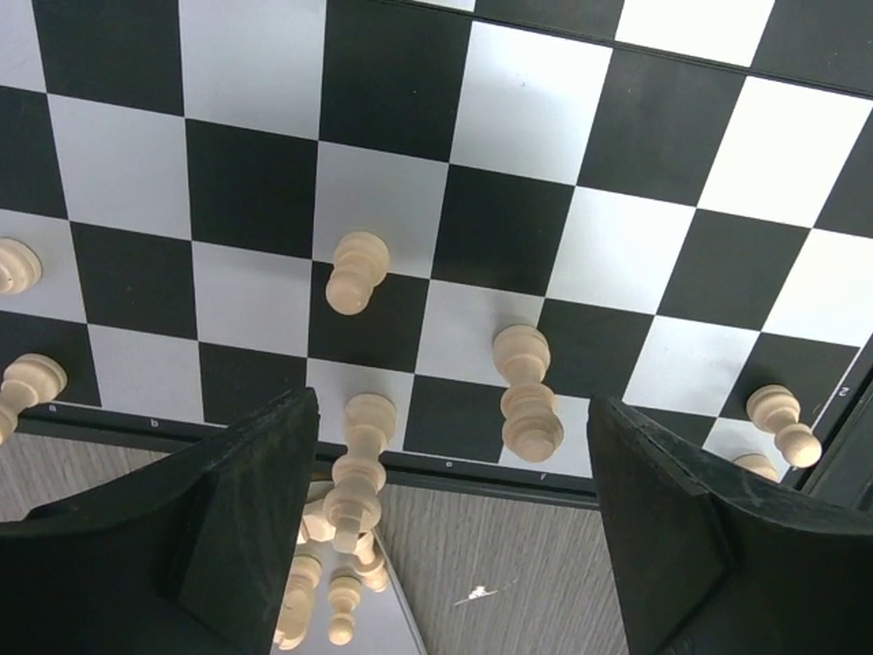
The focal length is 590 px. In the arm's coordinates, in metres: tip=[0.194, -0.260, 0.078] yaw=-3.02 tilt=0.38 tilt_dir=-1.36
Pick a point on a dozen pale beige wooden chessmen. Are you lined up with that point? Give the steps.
Dozen pale beige wooden chessmen: at (531, 430)
Going straight down, the gripper lands at: (455, 323)
Error right in the picture ≈ 0.021 m
Error up in the picture ≈ -0.008 m
Picture right, in the arm's axes = (cos(yaw), sin(yaw)) = (cos(-3.02), sin(-3.02)) = (-0.993, -0.121)
Picture up, in the arm's axes = (-sin(yaw), cos(yaw)) = (0.121, -0.993)
Move = error right · picture right + error up · picture up = 0.021 · (-0.993, -0.121) + (-0.008) · (0.121, -0.993) = (-0.022, 0.005) m
New position = tip + move = (0.194, -0.260) + (-0.022, 0.005) = (0.172, -0.255) m
Length of the move = √((-0.022)² + 0.005²) = 0.023 m
Lined up (within 0.02 m)? 0.023 ≥ 0.02, so no
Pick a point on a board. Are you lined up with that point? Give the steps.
Board: at (655, 183)
Going straight down, the gripper lands at: (455, 323)
Error right in the picture ≈ 0.056 m
Error up in the picture ≈ 0.045 m
Picture right, in the arm's axes = (cos(yaw), sin(yaw)) = (cos(-3.02), sin(-3.02)) = (-0.993, -0.121)
Picture up, in the arm's axes = (-sin(yaw), cos(yaw)) = (0.121, -0.993)
Move = error right · picture right + error up · picture up = 0.056 · (-0.993, -0.121) + 0.045 · (0.121, -0.993) = (-0.050, -0.051) m
New position = tip + move = (0.194, -0.260) + (-0.050, -0.051) = (0.144, -0.311) m
Length of the move = √((-0.050)² + (-0.051)²) = 0.071 m
Lined up (within 0.02 m)? 0.071 ≥ 0.02, so no
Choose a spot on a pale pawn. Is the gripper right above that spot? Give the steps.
Pale pawn: at (4, 272)
Going straight down, the gripper lands at: (455, 323)
Error right in the picture ≈ -0.129 m
Error up in the picture ≈ 0.021 m
Picture right, in the arm's axes = (cos(yaw), sin(yaw)) = (cos(-3.02), sin(-3.02)) = (-0.993, -0.121)
Picture up, in the arm's axes = (-sin(yaw), cos(yaw)) = (0.121, -0.993)
Move = error right · picture right + error up · picture up = -0.129 · (-0.993, -0.121) + 0.021 · (0.121, -0.993) = (0.131, -0.005) m
New position = tip + move = (0.194, -0.260) + (0.131, -0.005) = (0.325, -0.265) m
Length of the move = √(0.131² + (-0.005)²) = 0.131 m
Lined up (within 0.02 m)? 0.131 ≥ 0.02, so no
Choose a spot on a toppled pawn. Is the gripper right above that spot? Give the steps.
Toppled pawn: at (362, 251)
Going straight down, the gripper lands at: (455, 323)
Error right in the picture ≈ -0.025 m
Error up in the picture ≈ 0.027 m
Picture right, in the arm's axes = (cos(yaw), sin(yaw)) = (cos(-3.02), sin(-3.02)) = (-0.993, -0.121)
Picture up, in the arm's axes = (-sin(yaw), cos(yaw)) = (0.121, -0.993)
Move = error right · picture right + error up · picture up = -0.025 · (-0.993, -0.121) + 0.027 · (0.121, -0.993) = (0.028, -0.024) m
New position = tip + move = (0.194, -0.260) + (0.028, -0.024) = (0.222, -0.284) m
Length of the move = √(0.028² + (-0.024)²) = 0.037 m
Lined up (within 0.02 m)? 0.037 ≥ 0.02, so no
